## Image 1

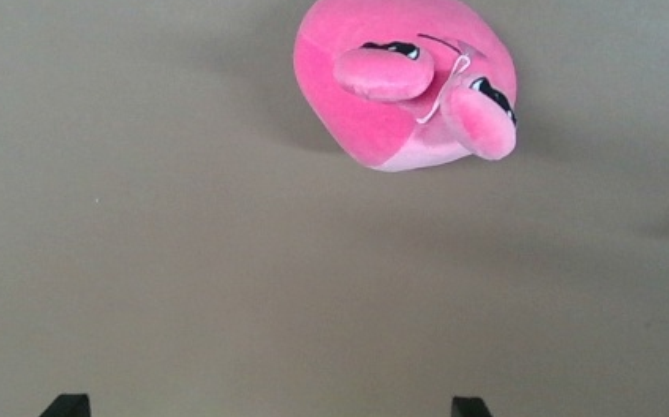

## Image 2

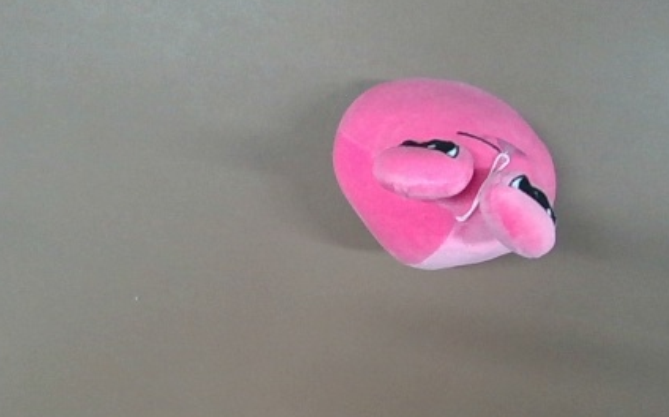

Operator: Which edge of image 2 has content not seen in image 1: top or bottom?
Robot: top
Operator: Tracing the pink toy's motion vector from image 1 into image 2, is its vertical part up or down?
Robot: down
